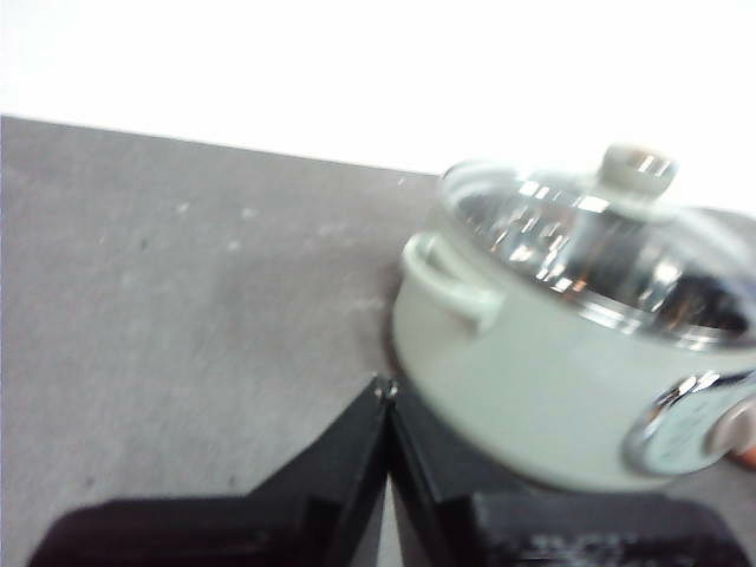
> Does reaching the pot located at column 530, row 378 mean moving the hand left or right?
Right
> Going 0.2 m along the direction the fingers point: short of the pot located at column 530, row 378 still? Reply YES or NO.
NO
